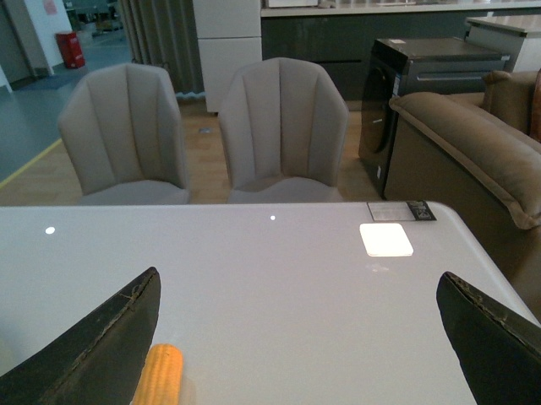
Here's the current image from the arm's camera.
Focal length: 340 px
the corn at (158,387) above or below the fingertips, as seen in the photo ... below
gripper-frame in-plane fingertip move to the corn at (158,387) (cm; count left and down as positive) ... +13, +29
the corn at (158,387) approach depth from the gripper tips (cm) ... 14
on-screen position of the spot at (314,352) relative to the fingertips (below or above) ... below
